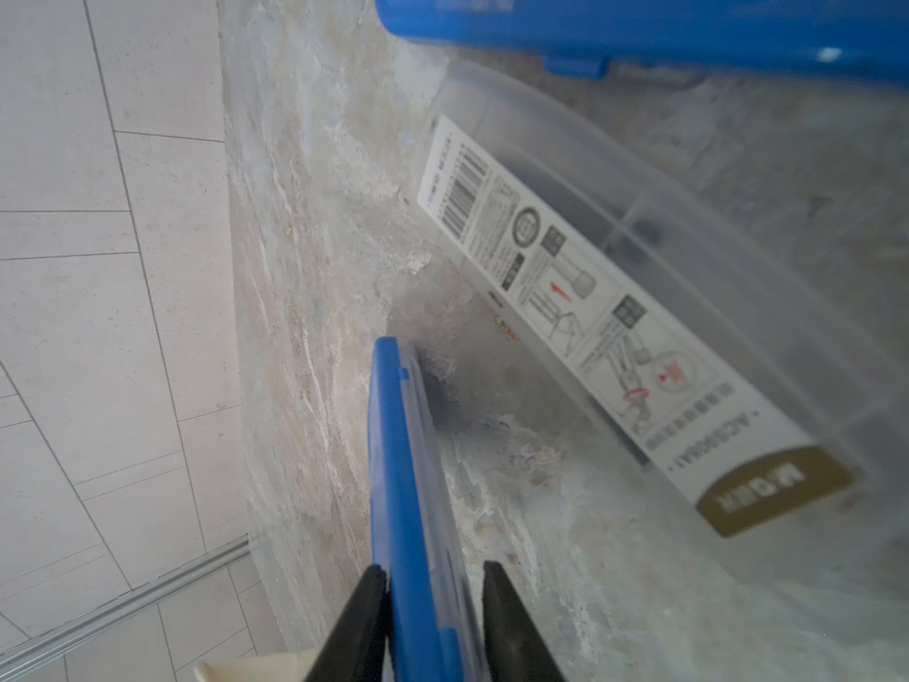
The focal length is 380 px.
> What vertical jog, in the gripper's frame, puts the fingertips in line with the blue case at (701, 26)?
Move 10.6 cm up.
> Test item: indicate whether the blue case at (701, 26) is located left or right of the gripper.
Easy: right.
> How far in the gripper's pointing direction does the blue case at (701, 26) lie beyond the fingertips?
That'd be 2.0 cm.
